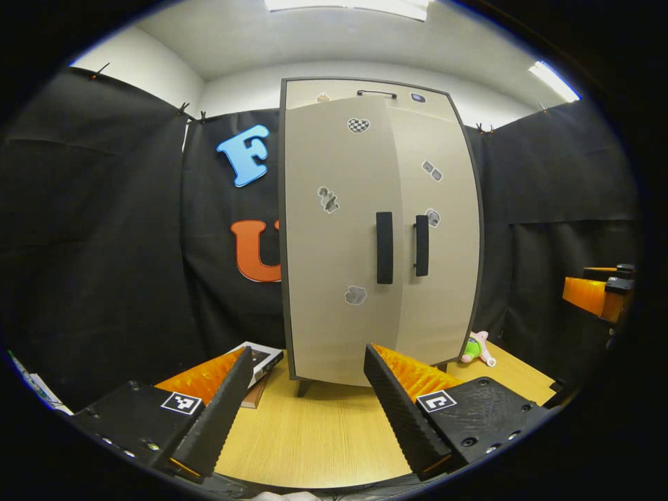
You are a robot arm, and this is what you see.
I'd like the distance from the camera to the point at column 460, row 334. Give it in cm. Just the number. Answer: 49.9
Where along the depth axis is the point at column 386, row 343, counting from the camera? Give it in cm. Just the number. Answer: 41.8
Need depth of the point at column 268, row 89 from the camera. Give it in cm. Just the number. Answer: 108.4
How far from the point at column 266, row 173 is the point at column 255, row 325? Give it in cm. Just the number. Answer: 80.9
Quick one: depth of the point at column 255, row 325? Give it in cm. Just the number. Answer: 94.4
